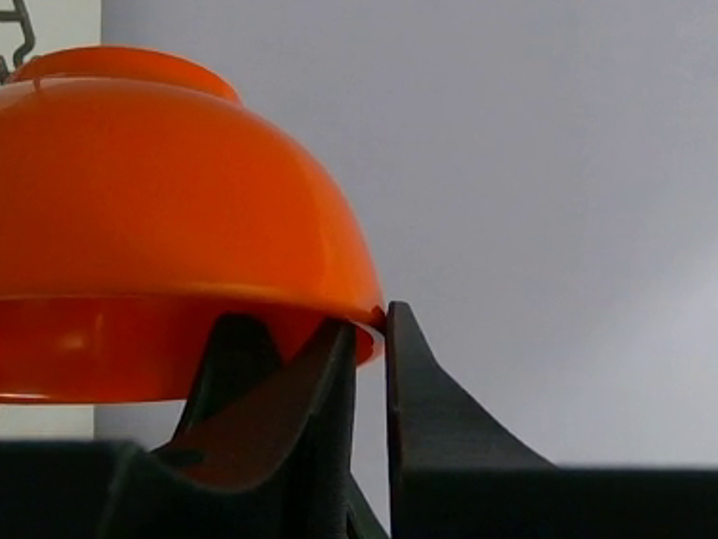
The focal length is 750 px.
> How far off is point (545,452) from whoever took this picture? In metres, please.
0.722 m, roughly.
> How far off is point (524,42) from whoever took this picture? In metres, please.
0.705 m, roughly.
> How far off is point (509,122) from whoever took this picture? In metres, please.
0.711 m, roughly.
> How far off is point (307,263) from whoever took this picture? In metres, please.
0.121 m, roughly.
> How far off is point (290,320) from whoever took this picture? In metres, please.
0.188 m, roughly.
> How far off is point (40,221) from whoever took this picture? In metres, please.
0.106 m, roughly.
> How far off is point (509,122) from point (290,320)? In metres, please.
0.569 m or so.
